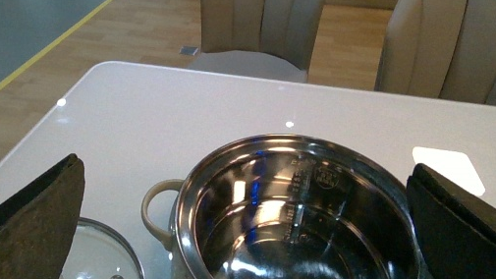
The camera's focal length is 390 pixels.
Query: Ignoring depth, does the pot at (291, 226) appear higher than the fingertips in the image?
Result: nope
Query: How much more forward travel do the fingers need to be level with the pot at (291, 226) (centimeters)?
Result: 23.8
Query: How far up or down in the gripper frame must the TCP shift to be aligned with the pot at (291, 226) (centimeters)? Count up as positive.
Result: -29.8
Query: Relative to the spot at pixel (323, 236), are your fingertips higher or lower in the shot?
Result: higher
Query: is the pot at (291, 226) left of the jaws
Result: nope
